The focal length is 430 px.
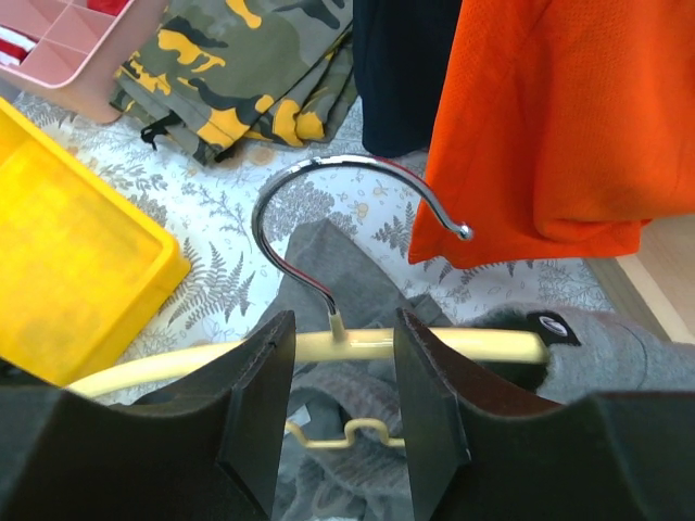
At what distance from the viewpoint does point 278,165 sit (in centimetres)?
48.9

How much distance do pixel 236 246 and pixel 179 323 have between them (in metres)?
0.101

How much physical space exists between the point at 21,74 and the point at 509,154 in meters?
0.567

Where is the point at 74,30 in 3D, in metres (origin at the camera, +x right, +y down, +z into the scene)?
(-0.355, -0.304, 0.547)

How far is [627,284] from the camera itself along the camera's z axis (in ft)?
1.106

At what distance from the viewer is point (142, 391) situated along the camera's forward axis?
16.83 inches

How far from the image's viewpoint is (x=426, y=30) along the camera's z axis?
277mm

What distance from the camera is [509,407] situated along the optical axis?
0.224 feet

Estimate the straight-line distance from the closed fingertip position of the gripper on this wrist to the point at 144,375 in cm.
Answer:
8.6

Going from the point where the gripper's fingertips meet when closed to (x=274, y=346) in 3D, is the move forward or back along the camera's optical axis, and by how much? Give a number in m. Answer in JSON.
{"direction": "back", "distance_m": 0.041}

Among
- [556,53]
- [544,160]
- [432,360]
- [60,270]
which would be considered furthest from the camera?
[60,270]

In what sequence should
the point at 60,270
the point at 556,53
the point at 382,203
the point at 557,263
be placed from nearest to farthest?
the point at 556,53 < the point at 557,263 < the point at 382,203 < the point at 60,270

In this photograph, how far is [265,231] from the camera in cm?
46.6

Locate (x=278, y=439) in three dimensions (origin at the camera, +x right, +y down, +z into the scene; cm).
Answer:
(-1.9, 4.7, 11.4)

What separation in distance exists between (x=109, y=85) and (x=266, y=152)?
21.6 cm

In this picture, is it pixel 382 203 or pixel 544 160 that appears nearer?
pixel 544 160

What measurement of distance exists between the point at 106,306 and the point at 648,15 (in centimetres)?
51.2

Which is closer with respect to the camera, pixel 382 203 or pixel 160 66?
pixel 382 203

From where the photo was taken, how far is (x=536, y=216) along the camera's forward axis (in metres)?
0.271

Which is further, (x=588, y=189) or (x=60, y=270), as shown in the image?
(x=60, y=270)

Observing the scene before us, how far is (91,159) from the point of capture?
548 millimetres

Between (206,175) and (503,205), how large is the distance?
349mm

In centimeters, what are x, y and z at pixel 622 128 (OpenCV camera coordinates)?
(12.1, -6.0, 18.6)

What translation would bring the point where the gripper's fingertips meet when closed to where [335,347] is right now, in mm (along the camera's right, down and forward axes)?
(-3, 12, 11)

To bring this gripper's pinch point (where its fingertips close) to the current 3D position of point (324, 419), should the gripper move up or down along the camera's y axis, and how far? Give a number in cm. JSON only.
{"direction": "down", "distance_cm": 9.9}

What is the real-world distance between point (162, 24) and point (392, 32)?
0.388 meters

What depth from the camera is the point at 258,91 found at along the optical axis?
0.485m
